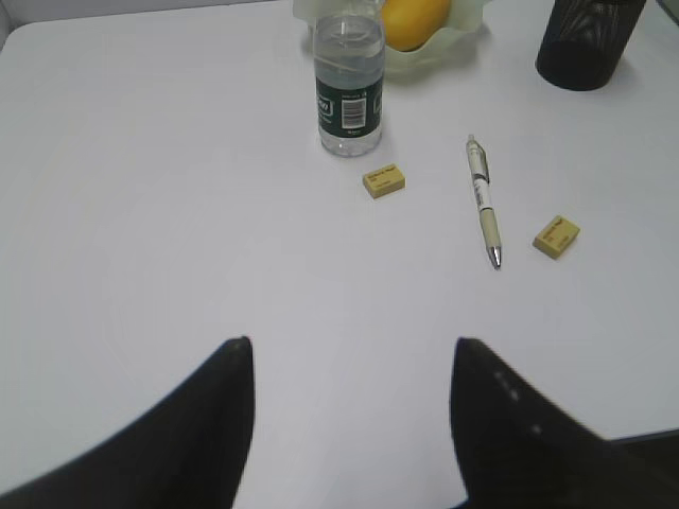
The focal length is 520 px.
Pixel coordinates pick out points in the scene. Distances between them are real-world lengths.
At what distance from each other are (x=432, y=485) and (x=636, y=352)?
0.170 metres

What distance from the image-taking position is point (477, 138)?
1.628 ft

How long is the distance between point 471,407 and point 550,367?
0.934 feet

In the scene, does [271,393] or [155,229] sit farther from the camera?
[155,229]

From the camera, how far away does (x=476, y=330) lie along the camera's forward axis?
37.4 centimetres

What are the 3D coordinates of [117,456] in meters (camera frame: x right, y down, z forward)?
(-0.031, 0.030, 0.072)

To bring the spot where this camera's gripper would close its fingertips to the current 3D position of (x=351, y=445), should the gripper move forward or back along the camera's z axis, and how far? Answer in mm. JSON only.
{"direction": "forward", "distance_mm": 206}

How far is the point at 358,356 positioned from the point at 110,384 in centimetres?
16.8

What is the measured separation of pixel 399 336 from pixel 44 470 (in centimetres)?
24.0

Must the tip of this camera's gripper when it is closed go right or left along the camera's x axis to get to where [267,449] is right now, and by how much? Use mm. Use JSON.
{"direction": "left", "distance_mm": 47}

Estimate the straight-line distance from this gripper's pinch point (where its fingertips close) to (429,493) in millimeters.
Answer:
230

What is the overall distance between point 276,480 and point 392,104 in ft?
1.195

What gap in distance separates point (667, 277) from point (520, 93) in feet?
0.762

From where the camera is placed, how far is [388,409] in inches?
13.38

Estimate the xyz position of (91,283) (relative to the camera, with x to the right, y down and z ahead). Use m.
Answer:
(-0.191, 0.038, 0.405)

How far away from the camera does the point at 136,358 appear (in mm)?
366

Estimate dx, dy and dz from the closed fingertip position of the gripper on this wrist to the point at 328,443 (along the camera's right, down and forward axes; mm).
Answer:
(-9, 99, 207)

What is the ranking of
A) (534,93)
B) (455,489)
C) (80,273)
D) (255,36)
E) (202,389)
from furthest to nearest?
(255,36) → (534,93) → (80,273) → (455,489) → (202,389)

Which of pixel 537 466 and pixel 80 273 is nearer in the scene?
pixel 537 466

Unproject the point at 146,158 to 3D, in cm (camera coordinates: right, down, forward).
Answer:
(-18.0, -7.2, 49.1)

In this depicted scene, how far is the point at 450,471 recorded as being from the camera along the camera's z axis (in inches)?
12.48

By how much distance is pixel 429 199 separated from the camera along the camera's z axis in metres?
0.450

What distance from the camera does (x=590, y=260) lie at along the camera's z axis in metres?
0.409

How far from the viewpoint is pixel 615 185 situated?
456 millimetres

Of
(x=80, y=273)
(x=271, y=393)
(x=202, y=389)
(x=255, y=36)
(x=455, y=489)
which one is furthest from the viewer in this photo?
(x=255, y=36)

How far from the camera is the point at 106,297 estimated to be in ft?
1.304

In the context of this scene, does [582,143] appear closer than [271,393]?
No
